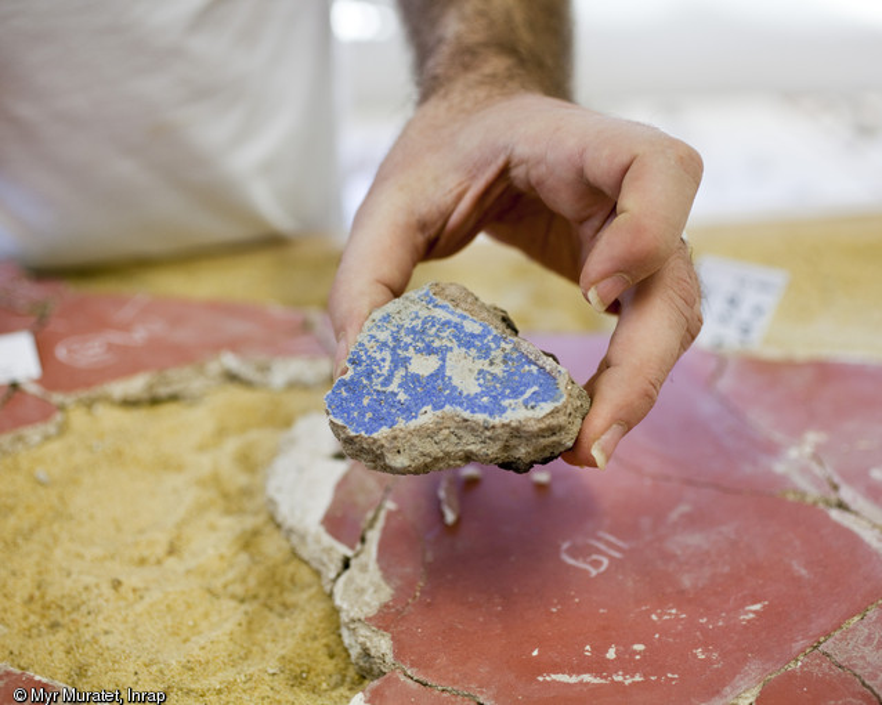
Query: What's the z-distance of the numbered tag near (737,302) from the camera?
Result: The numbered tag near (737,302) sits about 22.0 inches away.
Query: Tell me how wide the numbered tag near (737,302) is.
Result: Just about 1.6 inches.
